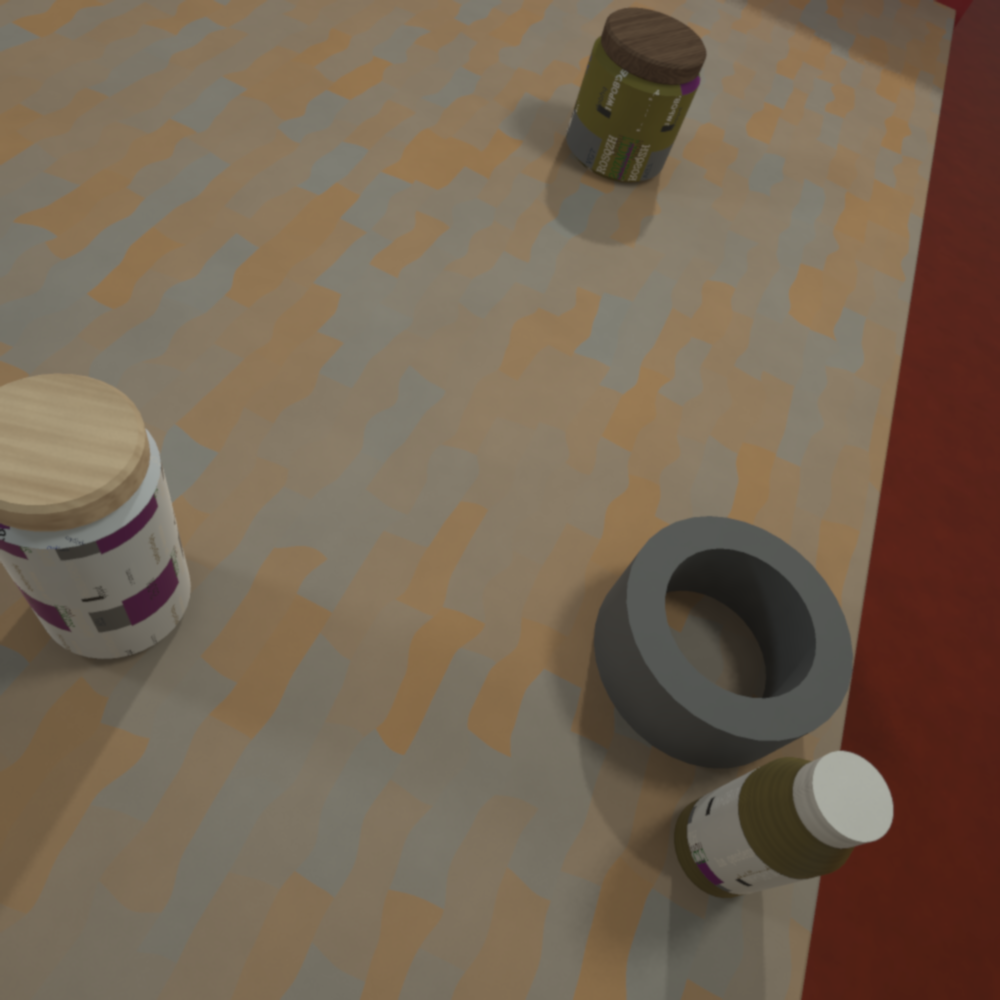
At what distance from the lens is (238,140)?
1.796 ft

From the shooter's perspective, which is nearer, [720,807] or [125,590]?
[125,590]

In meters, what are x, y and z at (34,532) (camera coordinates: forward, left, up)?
(0.253, 0.151, -0.011)

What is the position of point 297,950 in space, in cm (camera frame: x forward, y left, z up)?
(29.8, 7.8, -17.3)

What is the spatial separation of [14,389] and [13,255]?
246mm

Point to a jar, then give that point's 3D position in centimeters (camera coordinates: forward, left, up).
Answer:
(88, 516), at (25.2, 13.3, -0.5)

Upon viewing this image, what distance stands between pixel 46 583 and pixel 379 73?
52.1 cm

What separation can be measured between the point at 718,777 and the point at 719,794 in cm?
5.0

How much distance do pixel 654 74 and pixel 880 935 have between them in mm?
1083

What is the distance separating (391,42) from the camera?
66.0 cm

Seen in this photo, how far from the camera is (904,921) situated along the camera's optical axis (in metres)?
1.054

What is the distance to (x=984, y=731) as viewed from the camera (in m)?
1.245

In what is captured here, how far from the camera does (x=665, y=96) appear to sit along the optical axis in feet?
1.832

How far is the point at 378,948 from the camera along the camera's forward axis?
30.5 centimetres

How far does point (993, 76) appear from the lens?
267.7cm

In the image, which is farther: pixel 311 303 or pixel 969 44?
pixel 969 44

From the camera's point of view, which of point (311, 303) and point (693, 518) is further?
point (311, 303)

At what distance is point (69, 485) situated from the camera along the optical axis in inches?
9.71
